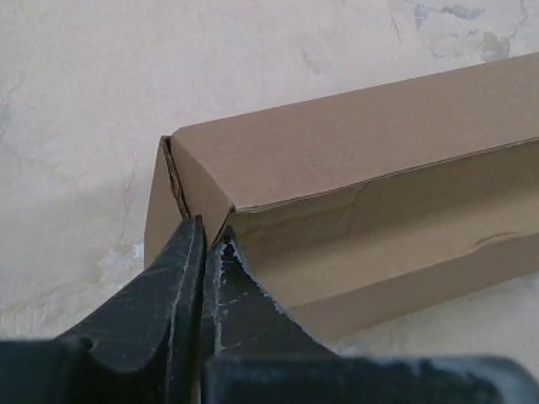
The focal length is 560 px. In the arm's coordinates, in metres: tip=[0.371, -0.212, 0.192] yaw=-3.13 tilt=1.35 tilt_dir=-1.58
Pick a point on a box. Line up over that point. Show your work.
Box: pixel (417, 143)
Where the gripper would land: (207, 237)
Gap right in the picture ≈ 0.057 m
Gap up in the picture ≈ 0.026 m
Picture right, in the arm's axes = (cos(yaw), sin(yaw)) = (cos(-3.13), sin(-3.13)) = (-1.000, -0.012)
Picture up, in the arm's axes = (-sin(yaw), cos(yaw)) = (0.012, -1.000)
Move = gap right × picture right + gap up × picture up = 0.057 × (-1.000, -0.012) + 0.026 × (0.012, -1.000) = (-0.057, -0.027) m
Goal = tip + move = (0.371, -0.212) + (-0.057, -0.027) = (0.314, -0.239) m
Distance to move = √((-0.057)² + (-0.027)²) = 0.063 m
Lined up before moving (within 0.02 m)? 0.063 ≥ 0.02, so no
